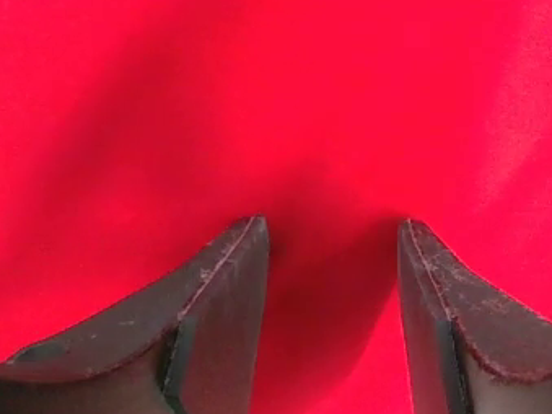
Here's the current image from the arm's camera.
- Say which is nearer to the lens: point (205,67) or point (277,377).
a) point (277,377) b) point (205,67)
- b
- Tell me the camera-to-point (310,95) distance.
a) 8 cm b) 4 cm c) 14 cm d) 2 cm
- c
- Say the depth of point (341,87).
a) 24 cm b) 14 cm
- b
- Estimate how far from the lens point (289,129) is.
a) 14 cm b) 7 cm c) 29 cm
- a
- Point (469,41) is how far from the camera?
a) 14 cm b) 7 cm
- a
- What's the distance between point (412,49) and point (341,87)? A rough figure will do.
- 2 cm
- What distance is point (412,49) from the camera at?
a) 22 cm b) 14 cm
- b
